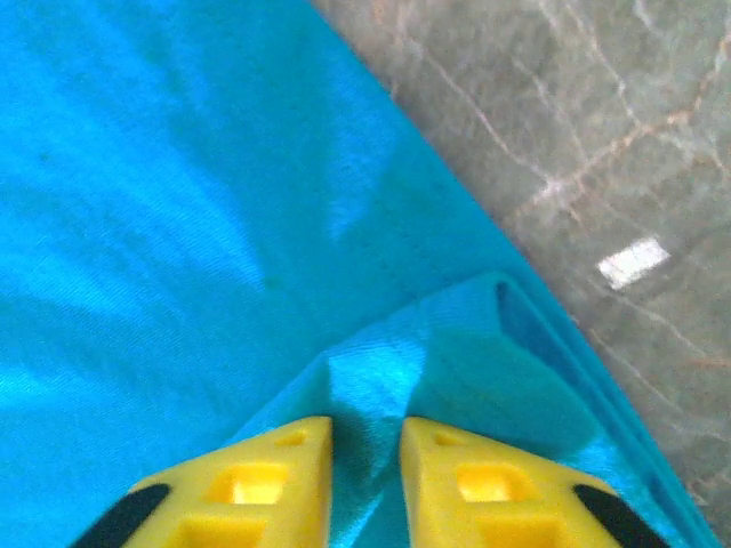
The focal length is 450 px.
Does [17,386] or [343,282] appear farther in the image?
[17,386]

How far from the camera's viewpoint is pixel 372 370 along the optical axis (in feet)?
0.27

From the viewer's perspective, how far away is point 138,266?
88mm

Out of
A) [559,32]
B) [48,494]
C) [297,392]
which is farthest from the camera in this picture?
[48,494]

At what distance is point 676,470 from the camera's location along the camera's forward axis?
85 mm

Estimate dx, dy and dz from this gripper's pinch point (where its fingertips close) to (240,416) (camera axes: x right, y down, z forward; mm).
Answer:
(-29, -4, 3)

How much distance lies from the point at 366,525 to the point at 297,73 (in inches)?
3.52

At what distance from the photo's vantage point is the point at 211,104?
2.93 inches

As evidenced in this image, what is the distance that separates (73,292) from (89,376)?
2.0 cm

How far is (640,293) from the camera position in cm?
7.5

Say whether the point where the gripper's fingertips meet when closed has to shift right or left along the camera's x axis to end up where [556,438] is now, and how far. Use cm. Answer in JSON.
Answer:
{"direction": "right", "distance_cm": 3.2}

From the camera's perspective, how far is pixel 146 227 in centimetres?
8.5

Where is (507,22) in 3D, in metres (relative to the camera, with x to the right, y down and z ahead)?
(0.020, -0.036, 0.065)

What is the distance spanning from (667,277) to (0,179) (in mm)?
123

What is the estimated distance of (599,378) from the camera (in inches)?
3.07

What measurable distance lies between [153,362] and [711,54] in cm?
11.2

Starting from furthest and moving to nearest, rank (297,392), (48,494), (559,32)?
(48,494) > (297,392) > (559,32)

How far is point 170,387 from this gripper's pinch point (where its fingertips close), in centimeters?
4.5

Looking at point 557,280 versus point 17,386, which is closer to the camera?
point 557,280

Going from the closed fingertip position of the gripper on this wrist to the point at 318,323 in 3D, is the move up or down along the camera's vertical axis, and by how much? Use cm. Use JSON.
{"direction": "up", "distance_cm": 2.5}

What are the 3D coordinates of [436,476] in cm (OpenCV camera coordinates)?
(1.0, 3.1, 6.6)

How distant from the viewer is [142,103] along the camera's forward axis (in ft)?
0.25

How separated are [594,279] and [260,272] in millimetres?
59

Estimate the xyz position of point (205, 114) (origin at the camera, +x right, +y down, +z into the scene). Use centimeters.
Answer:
(-2.8, -2.6, 7.5)

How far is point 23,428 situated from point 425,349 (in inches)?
4.03

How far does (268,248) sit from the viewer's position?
82 millimetres
